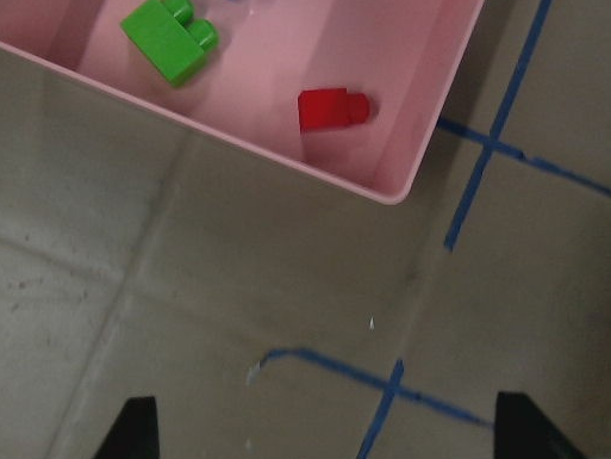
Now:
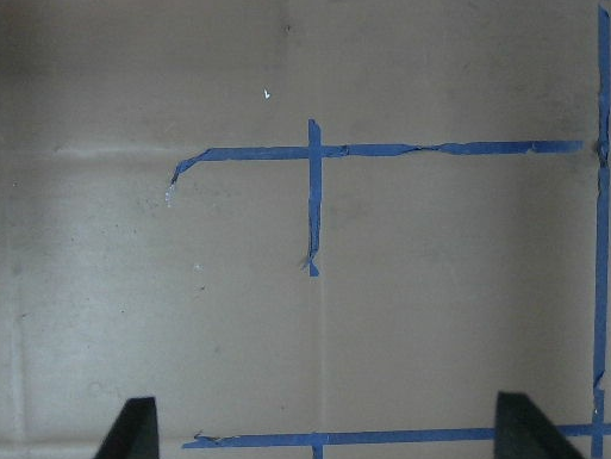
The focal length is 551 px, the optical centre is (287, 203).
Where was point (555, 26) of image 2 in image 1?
out of view
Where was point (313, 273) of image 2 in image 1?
out of view
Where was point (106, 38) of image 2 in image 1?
[259, 220]
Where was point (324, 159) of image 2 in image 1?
[396, 396]
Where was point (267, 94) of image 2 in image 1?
[372, 323]
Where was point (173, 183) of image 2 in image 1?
[260, 364]
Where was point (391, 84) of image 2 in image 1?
[478, 358]
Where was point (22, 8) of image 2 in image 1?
[200, 165]
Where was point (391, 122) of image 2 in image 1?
[464, 390]
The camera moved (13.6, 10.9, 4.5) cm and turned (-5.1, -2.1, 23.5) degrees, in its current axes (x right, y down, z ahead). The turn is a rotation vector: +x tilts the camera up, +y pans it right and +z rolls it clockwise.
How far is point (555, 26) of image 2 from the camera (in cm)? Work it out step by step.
Same point in image 1: out of view, so can't triangulate
Depth ~ 44.8 cm
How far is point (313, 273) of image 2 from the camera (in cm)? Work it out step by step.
Same point in image 1: out of view, so can't triangulate
Depth ~ 45.7 cm
